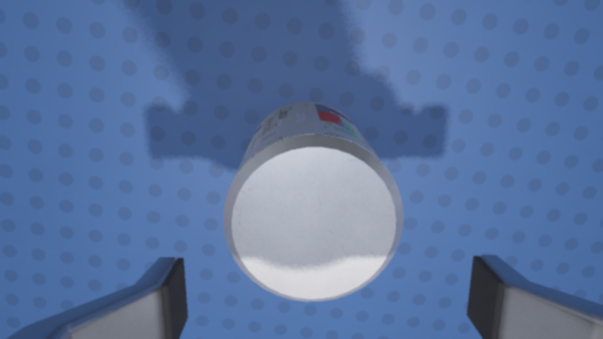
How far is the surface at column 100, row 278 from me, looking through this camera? 11.7 inches.
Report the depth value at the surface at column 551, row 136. 10.8 inches.
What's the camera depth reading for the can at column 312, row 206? 6.6 inches.
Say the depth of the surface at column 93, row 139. 10.6 inches.
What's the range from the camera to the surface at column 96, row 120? 10.5 inches.
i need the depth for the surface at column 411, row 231 11.5 inches.
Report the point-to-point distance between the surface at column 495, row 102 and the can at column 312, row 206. 6.5 inches.
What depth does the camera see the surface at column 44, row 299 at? 11.9 inches.
